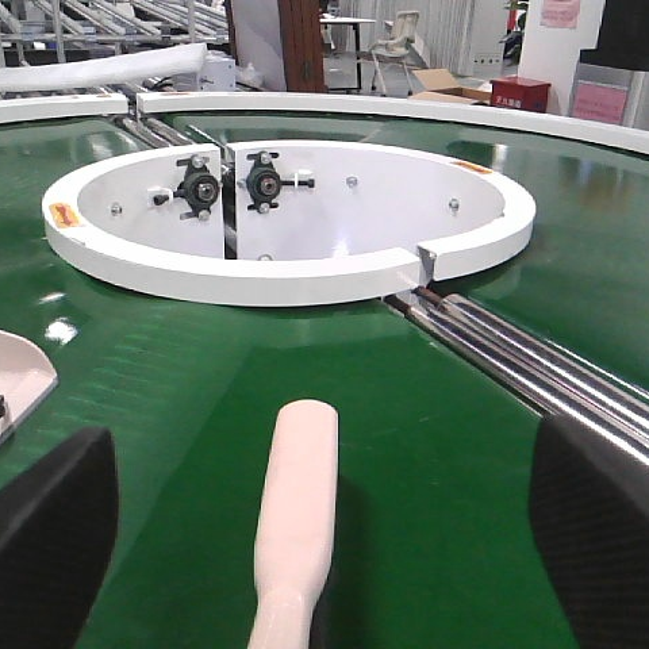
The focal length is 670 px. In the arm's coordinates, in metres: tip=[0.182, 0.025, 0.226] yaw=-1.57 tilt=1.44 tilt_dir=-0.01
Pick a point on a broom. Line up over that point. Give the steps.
Broom: pixel (296, 515)
Spot straight below the gripper: below the picture
Offset right in the picture ≈ -0.003 m
Offset up in the picture ≈ 0.145 m
Picture right, in the arm's axes = (cos(yaw), sin(yaw)) = (cos(-1.57), sin(-1.57)) = (0.001, -1.000)
Picture up, in the arm's axes = (-sin(yaw), cos(yaw)) = (1.000, 0.001)
Move = offset right * picture right + offset up * picture up = -0.003 * (0.001, -1.000) + 0.145 * (1.000, 0.001) = (0.145, 0.003) m
New position = tip + move = (0.182, 0.025) + (0.145, 0.003) = (0.327, 0.028) m
Length of the move = sqrt(0.145^2 + 0.003^2) = 0.145 m
Already lined up (within 0.02 m)? 0.145 >= 0.02, so no
